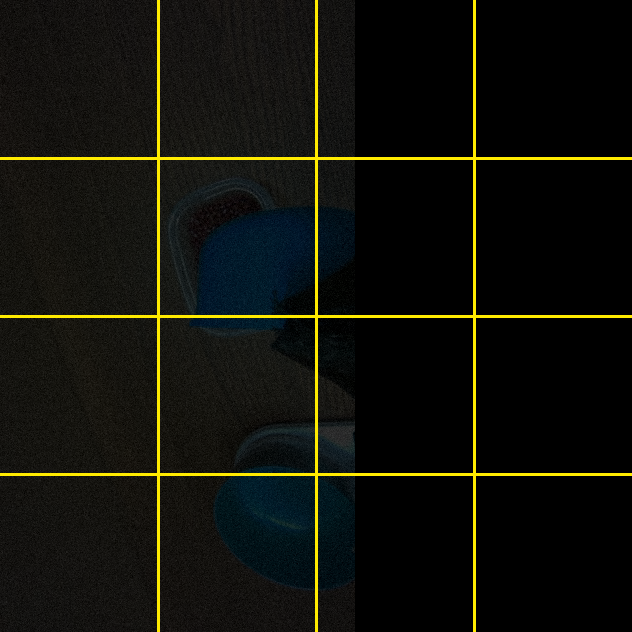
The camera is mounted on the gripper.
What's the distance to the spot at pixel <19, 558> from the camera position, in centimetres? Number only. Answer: 42.4
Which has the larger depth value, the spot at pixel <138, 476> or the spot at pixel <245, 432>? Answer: spot at pixel <138, 476>
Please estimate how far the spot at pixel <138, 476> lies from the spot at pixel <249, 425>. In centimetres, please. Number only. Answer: 23.8
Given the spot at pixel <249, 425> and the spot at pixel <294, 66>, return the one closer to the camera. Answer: spot at pixel <294, 66>
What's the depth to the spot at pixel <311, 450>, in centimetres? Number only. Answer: 39.0
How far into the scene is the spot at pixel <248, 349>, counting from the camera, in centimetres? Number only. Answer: 42.9
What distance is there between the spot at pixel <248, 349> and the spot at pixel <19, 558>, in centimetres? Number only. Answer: 41.5
